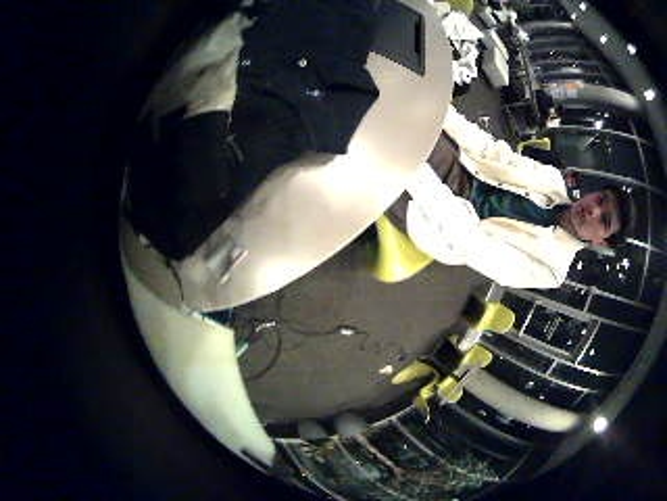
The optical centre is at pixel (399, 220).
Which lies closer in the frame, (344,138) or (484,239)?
(344,138)

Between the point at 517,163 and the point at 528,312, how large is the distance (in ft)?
15.420

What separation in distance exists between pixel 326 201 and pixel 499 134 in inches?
113.59

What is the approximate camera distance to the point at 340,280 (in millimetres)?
958

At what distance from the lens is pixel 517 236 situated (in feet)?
1.347

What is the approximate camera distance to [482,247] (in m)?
0.393

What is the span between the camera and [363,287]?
1069 mm

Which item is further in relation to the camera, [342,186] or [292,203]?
[342,186]

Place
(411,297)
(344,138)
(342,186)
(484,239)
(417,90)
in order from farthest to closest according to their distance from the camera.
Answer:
(411,297) > (484,239) > (417,90) > (342,186) > (344,138)

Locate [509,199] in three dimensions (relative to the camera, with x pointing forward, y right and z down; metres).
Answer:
(0.478, 0.382, -0.075)

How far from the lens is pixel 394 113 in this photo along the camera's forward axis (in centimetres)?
20.1

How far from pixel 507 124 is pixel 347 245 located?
10.947 feet

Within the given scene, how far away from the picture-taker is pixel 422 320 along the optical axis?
1588mm

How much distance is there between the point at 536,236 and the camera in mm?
382

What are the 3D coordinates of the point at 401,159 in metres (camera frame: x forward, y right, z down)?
(0.223, 0.001, -0.090)

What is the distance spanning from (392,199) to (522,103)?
2.933 metres

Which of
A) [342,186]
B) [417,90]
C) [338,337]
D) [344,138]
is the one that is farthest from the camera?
[338,337]

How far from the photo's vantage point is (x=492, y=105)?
1.877 metres

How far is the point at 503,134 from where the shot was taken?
2.178 meters

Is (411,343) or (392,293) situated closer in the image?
(392,293)

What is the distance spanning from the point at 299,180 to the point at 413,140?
0.573ft

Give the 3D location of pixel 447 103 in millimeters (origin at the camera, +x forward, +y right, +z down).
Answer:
(262, 94, -236)

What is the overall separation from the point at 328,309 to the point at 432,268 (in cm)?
100.2
